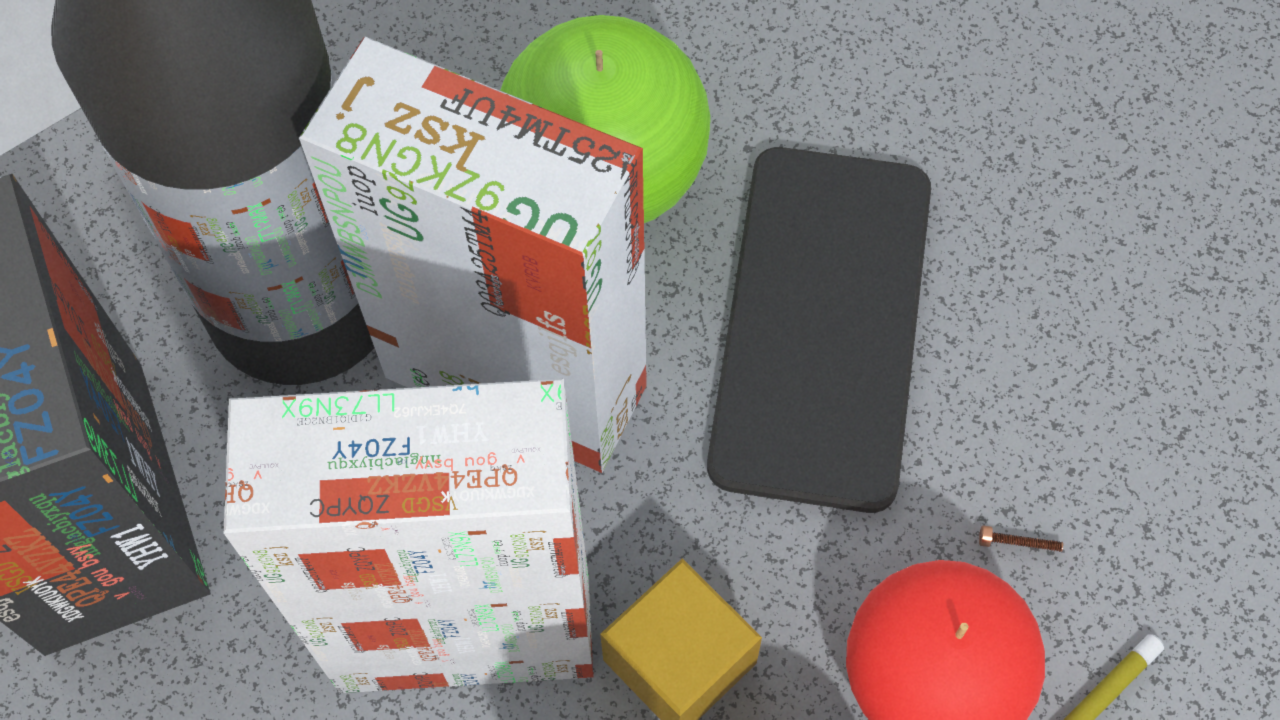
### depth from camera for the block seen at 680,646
~578 mm

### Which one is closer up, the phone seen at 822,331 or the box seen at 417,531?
The box

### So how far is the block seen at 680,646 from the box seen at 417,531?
~151 mm

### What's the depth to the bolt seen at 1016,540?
~627 mm

